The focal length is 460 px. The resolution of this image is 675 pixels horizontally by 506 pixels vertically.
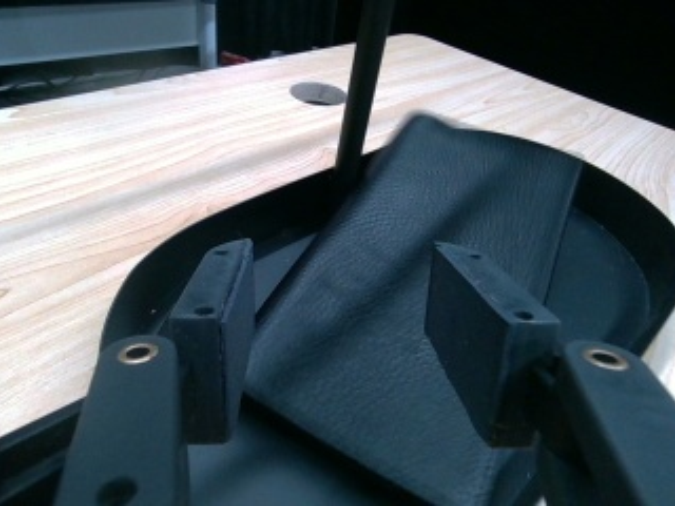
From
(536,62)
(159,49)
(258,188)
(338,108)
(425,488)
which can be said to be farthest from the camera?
(159,49)

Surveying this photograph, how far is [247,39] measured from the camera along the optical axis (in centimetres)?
214.3

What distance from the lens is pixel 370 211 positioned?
8.94 inches

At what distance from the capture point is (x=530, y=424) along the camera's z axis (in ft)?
0.263

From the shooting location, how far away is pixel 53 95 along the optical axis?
153.4cm

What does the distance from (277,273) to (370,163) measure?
0.289 ft

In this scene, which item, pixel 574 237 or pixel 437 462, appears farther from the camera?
pixel 574 237

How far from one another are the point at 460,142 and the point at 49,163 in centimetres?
24.7

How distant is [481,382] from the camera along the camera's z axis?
0.085 m

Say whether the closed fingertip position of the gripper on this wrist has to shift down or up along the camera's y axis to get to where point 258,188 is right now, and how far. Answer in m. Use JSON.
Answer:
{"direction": "up", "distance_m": 0.046}

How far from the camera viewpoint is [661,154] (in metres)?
0.405

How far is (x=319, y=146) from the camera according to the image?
0.326m

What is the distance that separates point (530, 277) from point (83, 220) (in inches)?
8.69

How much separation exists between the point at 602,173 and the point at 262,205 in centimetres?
20.8

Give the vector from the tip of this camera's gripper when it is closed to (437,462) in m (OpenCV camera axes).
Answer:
(0.030, 0.056, 0.026)

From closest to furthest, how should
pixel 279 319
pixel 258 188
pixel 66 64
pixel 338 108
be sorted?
1. pixel 279 319
2. pixel 258 188
3. pixel 338 108
4. pixel 66 64

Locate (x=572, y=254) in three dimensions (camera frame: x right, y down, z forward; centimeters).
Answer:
(13.1, 0.1, 26.9)

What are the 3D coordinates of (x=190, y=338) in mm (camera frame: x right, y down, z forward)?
(-23, 14, 71)

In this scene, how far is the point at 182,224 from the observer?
236 mm

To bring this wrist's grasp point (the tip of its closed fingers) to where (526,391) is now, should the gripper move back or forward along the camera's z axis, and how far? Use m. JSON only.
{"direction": "back", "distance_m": 0.035}

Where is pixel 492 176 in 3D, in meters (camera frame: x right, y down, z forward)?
(0.087, -0.044, 0.269)

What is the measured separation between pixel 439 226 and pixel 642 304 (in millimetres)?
114

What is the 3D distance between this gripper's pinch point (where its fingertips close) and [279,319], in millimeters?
62

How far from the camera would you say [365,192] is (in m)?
0.236

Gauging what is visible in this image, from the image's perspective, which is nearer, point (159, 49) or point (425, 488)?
point (425, 488)

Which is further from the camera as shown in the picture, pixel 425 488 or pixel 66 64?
pixel 66 64

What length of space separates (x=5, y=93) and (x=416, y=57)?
5.146 feet
